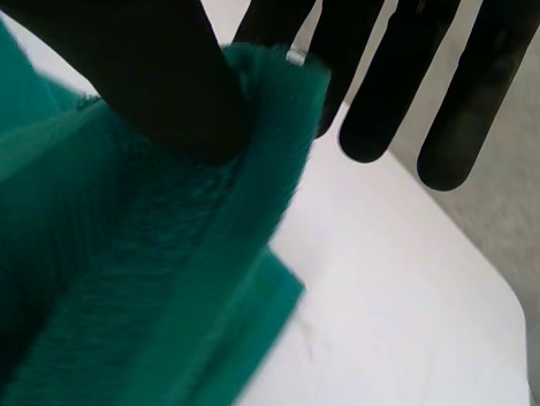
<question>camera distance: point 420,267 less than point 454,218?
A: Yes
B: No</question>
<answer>A</answer>
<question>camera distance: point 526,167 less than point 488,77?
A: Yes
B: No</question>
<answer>B</answer>
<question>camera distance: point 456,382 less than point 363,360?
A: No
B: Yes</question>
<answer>A</answer>
